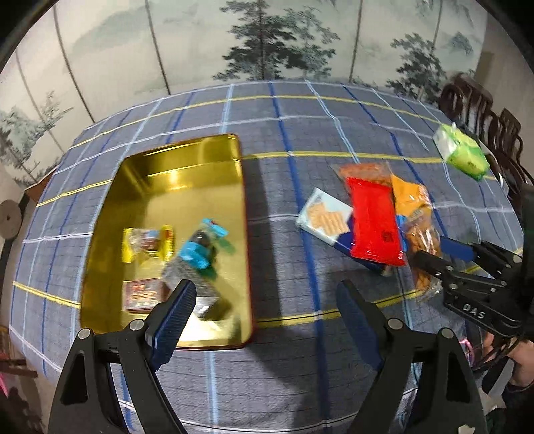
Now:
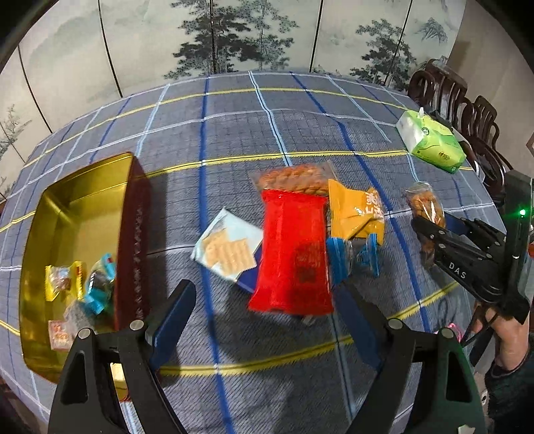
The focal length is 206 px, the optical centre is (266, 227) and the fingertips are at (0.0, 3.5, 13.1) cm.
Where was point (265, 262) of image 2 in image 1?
[359, 227]
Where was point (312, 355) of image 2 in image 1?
[386, 304]
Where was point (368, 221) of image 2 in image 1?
[421, 206]
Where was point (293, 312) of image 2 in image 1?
[381, 262]
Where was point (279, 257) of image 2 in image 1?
[369, 223]
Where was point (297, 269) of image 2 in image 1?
[382, 232]
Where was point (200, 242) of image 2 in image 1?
[305, 211]
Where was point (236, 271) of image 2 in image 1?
[335, 234]
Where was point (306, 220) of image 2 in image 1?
[382, 200]
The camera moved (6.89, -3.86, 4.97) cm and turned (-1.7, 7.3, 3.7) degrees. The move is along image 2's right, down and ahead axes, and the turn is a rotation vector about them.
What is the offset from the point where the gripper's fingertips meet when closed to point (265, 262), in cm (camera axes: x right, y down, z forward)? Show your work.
Same point in image 1: (359, 227)
Lens distortion: too large to triangulate
Depth by eye ≈ 15.0 cm
Right of the camera = (x − centre x) × depth / focal length = (265 − 266) × 15.0 / 206 = -0.1 cm
Down from the camera = (y − centre y) × depth / focal length = (262 − 227) × 15.0 / 206 = 2.5 cm
Offset = (right, down, depth) − fingertips = (-0.1, 2.5, 15.0) − (0.0, 3.5, 13.1) = (-0.1, -1.0, 1.9) cm
Would closing now pinch that exact spot? no
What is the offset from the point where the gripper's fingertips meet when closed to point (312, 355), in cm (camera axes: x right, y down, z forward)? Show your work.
Same point in image 1: (386, 304)
Lens distortion: too large to triangulate
Depth by eye ≈ 14.2 cm
Right of the camera ≈ 3.8 cm
Down from the camera ≈ 10.5 cm
Offset = (right, down, depth) − fingertips = (3.8, 10.5, 14.2) − (0.0, 3.5, 13.1) = (3.8, 7.0, 1.1) cm
Would closing now pinch that exact spot? no
